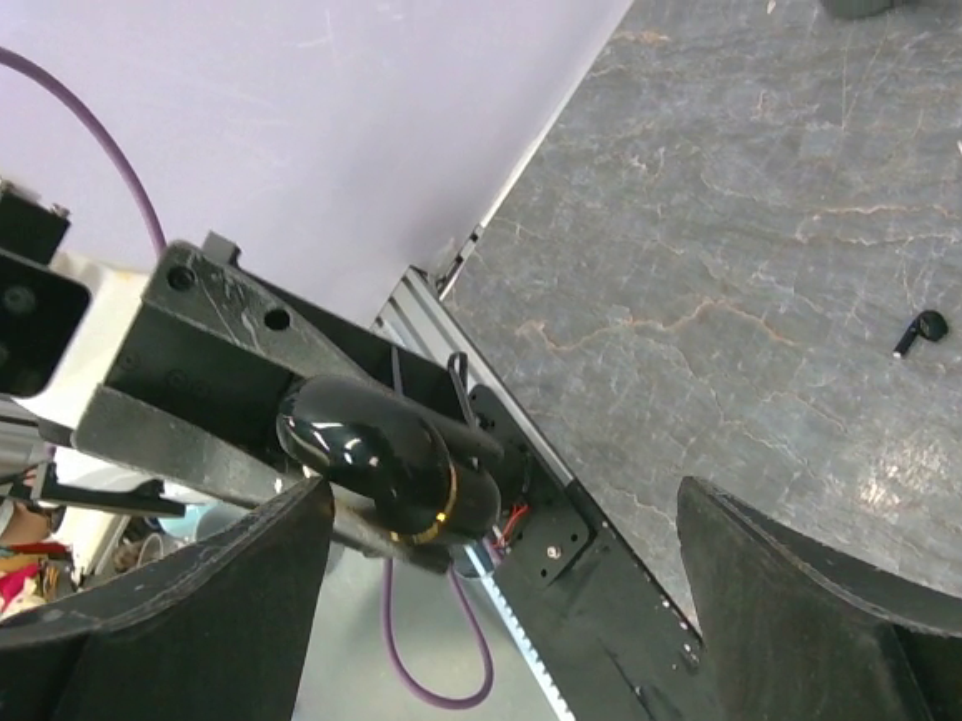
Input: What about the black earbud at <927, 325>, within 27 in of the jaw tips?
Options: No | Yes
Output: Yes
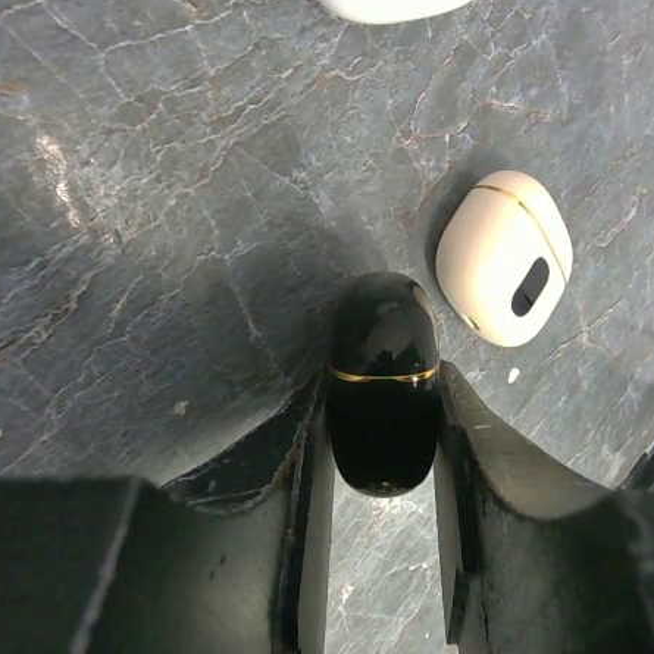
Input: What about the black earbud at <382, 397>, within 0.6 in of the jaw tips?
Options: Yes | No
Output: No
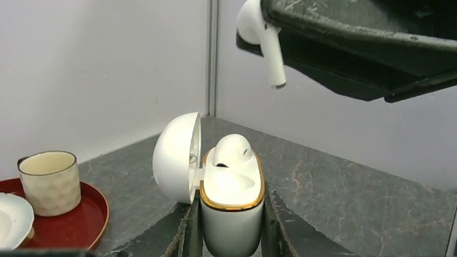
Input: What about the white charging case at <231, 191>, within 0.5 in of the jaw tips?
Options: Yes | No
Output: No
